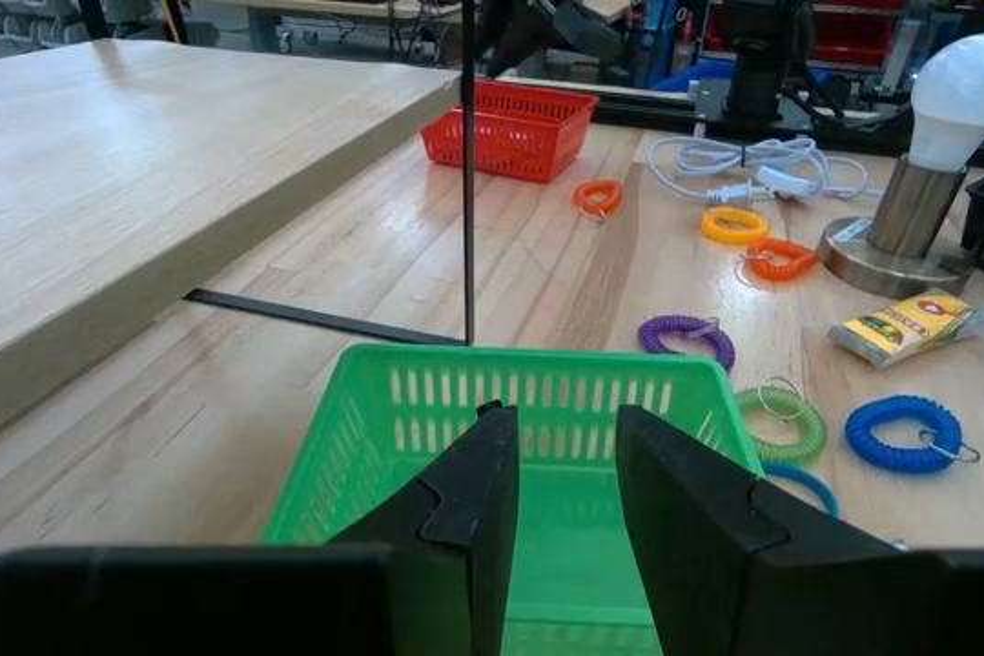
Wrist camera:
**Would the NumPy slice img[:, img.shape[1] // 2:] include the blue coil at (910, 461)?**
yes

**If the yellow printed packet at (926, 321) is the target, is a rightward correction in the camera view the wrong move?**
no

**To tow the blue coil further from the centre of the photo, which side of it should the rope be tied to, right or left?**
right

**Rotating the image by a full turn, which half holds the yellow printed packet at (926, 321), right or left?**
right

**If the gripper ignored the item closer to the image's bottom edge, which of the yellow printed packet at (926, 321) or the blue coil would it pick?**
the yellow printed packet

